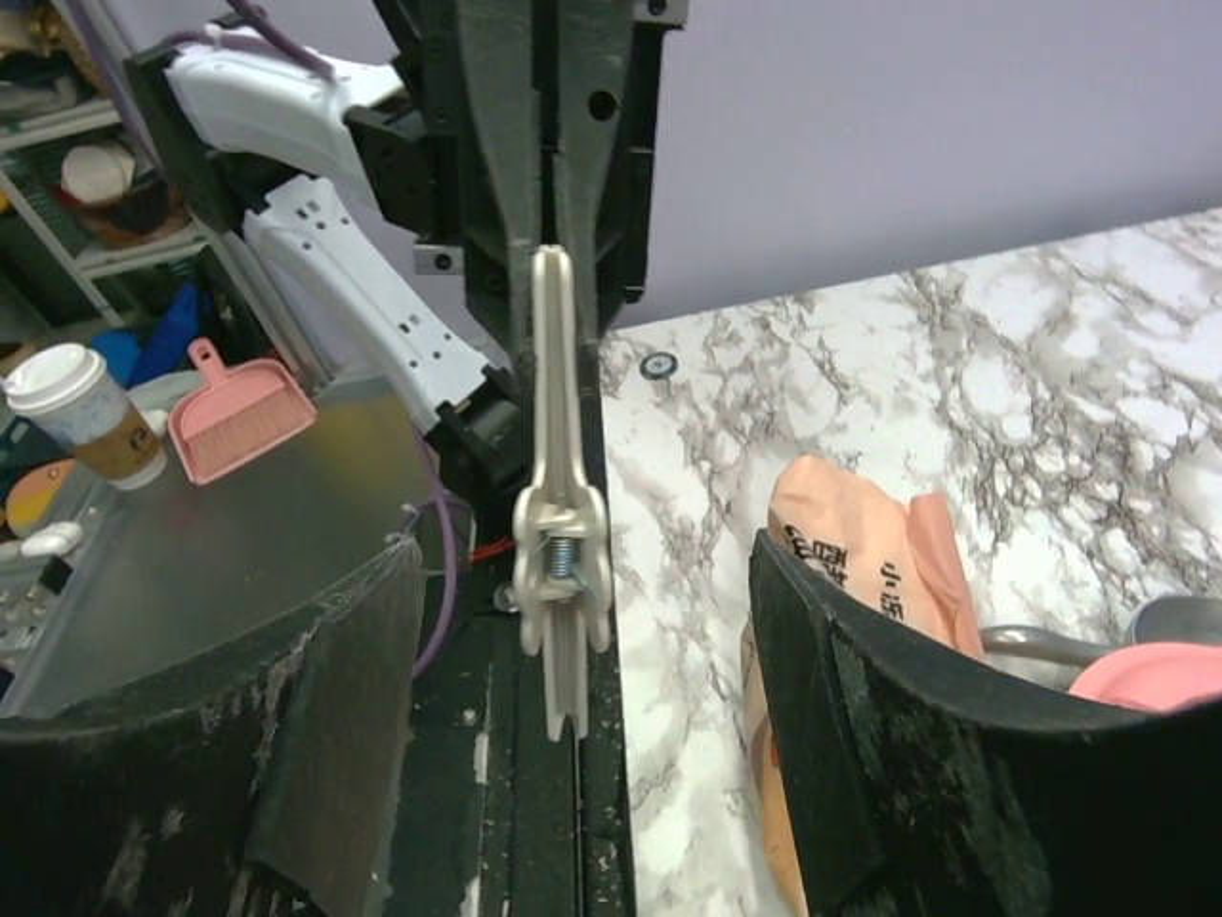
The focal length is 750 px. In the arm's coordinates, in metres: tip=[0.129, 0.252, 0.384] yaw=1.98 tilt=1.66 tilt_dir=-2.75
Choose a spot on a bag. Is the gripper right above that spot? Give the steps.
Bag: pixel (888, 553)
Where the gripper would land: (587, 566)
Offset right in the image ≈ 0.123 m
Offset up in the image ≈ 0.169 m
Image right, in the arm's axes = (cos(yaw), sin(yaw)) = (cos(1.98), sin(1.98)) = (-0.398, 0.917)
Image up, in the arm's axes = (-sin(yaw), cos(yaw)) = (-0.917, -0.398)
Move = offset right × image right + offset up × image up = 0.123 × (-0.398, 0.917) + 0.169 × (-0.917, -0.398) = (-0.204, 0.046) m
Target = tip + move = (0.129, 0.252) + (-0.204, 0.046) = (-0.075, 0.298) m
Length of the move = √((-0.204)² + 0.046²) = 0.209 m
Lined up (within 0.02 m)? 0.209 ≥ 0.02, so no
